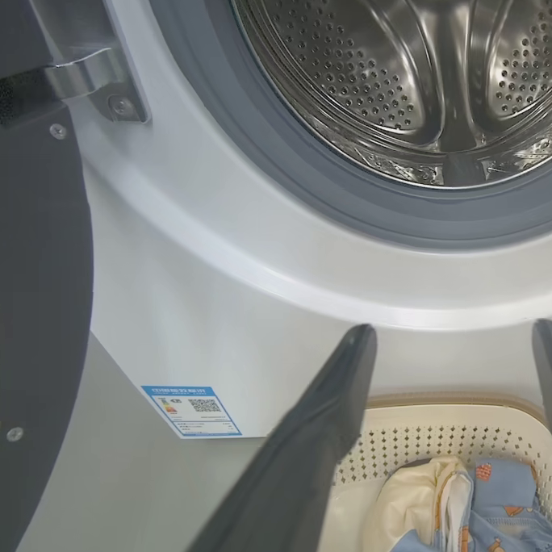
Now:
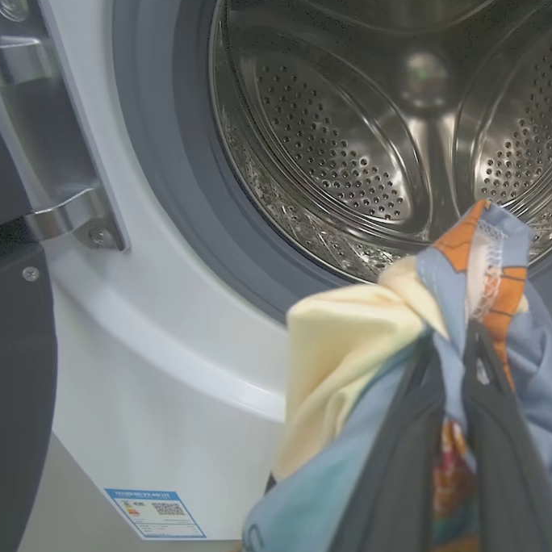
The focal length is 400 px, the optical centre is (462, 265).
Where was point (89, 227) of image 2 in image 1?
[109, 93]
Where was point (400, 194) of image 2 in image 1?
[411, 100]
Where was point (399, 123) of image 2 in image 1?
[410, 16]
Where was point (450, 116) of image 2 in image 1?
[464, 8]
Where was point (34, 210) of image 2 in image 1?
[54, 61]
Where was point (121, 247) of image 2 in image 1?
[142, 118]
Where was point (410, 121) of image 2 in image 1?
[421, 13]
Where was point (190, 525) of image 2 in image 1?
[226, 422]
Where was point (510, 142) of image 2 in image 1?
[527, 39]
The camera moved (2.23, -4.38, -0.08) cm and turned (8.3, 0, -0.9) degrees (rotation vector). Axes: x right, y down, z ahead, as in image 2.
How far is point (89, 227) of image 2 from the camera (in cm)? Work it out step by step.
In image 1: (109, 93)
Lens distortion: too large to triangulate
Depth by eye: about 22.5 cm
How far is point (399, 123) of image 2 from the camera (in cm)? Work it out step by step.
In image 1: (410, 16)
Lens distortion: small
Without the rotation = (410, 16) rotated by (-8.3, 0, 0.9) degrees = (417, 90)
Disparity in y = 90 - 123 = -33 px
Pixels from centre = 90 - 265 = -175 px
Depth = (focal length * move down - pixels from centre * move ahead) / disparity = (400 * (-4.38) - (-175) * (-0.08)) / (-33) = (-1752 - 14) / (-33) = -1766 / (-33) = 53.5 cm
